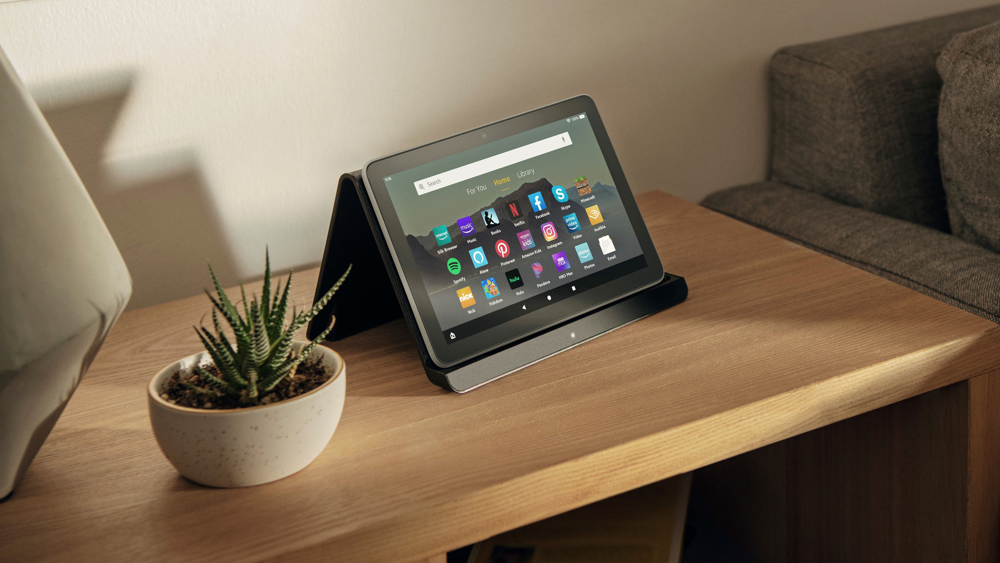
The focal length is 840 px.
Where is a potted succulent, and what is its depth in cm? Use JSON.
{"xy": [250, 392], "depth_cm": 45.5}
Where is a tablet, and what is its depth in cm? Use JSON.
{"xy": [511, 228], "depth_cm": 58.9}
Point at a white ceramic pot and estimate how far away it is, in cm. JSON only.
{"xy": [248, 429], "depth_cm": 44.4}
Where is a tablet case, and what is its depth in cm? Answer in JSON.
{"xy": [385, 278], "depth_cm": 62.6}
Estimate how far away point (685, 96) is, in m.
0.910
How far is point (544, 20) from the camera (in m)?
0.822
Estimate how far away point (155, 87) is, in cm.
70.9
